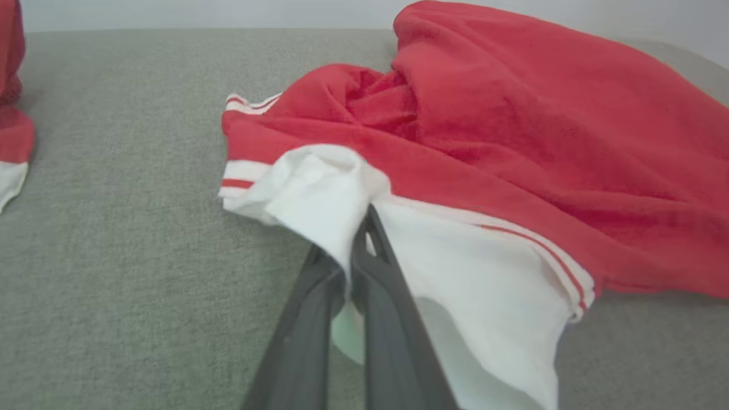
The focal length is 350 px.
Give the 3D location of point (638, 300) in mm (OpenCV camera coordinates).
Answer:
(138, 48, 175)

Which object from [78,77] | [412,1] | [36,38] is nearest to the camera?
[78,77]

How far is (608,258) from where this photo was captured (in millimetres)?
160

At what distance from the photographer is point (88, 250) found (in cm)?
14.0

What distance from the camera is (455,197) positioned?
168mm

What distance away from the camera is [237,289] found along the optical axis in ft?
0.464

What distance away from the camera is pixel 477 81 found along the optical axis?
0.199m

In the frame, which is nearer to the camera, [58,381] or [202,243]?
[58,381]

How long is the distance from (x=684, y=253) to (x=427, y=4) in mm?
258

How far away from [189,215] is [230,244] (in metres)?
0.027

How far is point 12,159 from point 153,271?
0.102m

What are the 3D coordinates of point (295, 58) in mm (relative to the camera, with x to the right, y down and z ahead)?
(-57, -123, 285)

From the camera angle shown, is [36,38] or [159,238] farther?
[36,38]

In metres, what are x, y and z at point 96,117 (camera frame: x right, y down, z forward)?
(-0.162, -0.054, 0.197)

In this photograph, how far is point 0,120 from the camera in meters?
0.171

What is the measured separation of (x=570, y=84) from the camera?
0.246m

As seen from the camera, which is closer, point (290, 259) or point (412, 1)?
point (290, 259)

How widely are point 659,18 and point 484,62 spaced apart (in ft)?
2.581

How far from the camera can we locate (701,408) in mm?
148

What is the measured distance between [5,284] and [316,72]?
17.6 centimetres

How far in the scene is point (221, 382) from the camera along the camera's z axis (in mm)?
121

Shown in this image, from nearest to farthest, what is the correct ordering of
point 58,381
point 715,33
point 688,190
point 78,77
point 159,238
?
1. point 58,381
2. point 159,238
3. point 688,190
4. point 78,77
5. point 715,33

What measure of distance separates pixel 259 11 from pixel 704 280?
53.9 cm
